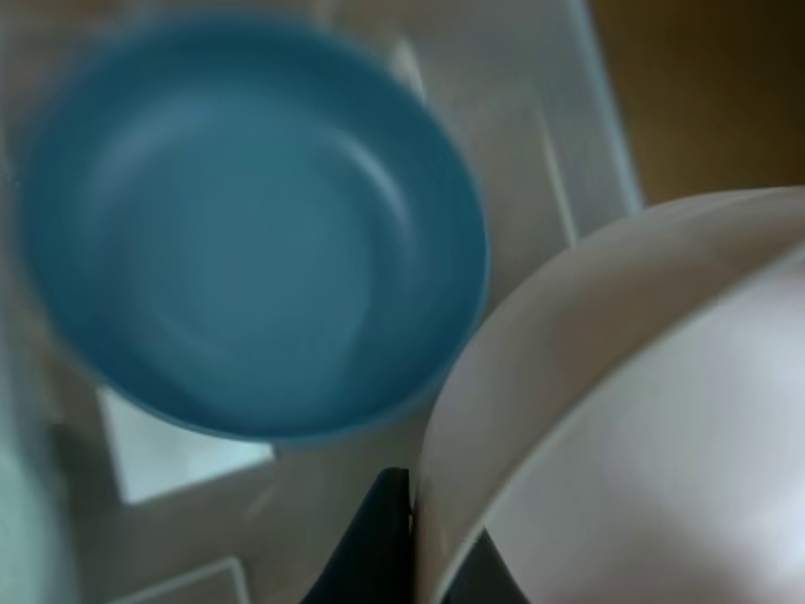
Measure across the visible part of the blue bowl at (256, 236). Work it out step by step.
Actual size ≈ 20.0 cm
Edges: (137, 402), (366, 58)
Apparent size = sqrt((366 - 137)^2 + (402 - 58)^2) = 413 px
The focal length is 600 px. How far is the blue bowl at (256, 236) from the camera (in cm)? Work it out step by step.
Distance from the camera = focal length * actual size / apparent size = 600 * 20.0 / 413 = 29.1 cm
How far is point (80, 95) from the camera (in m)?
0.258
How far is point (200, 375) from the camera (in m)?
0.283
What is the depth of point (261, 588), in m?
0.291
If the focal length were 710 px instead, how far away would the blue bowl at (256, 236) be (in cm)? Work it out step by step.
Distance from the camera = focal length * actual size / apparent size = 710 * 20.0 / 413 = 34.4 cm
